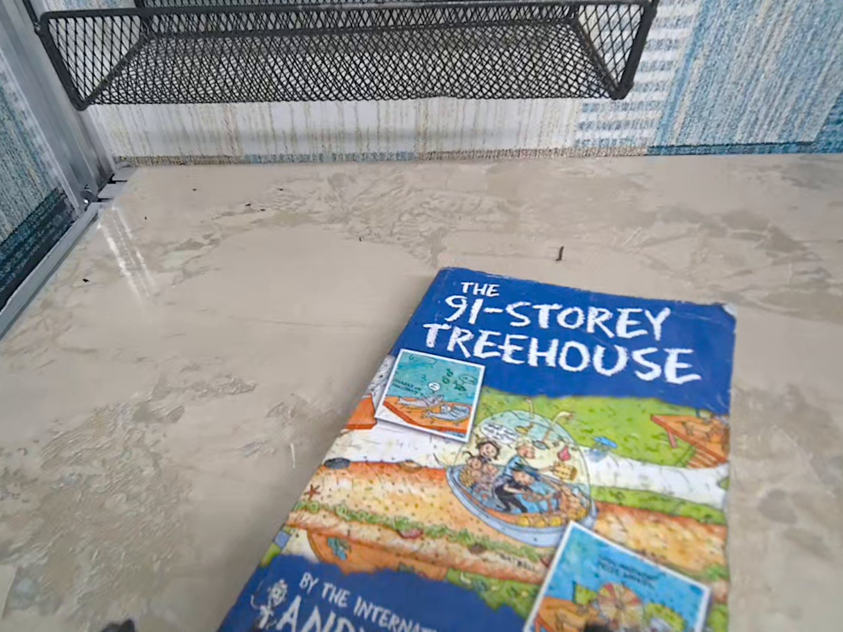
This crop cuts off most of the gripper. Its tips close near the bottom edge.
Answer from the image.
### Distance of the blue paperback at (524,487) from the lens? [cm]
16.2cm

### Find the left/right offset of the blue paperback at (524,487) relative to the tips of the gripper. [cm]
right: 6.0cm

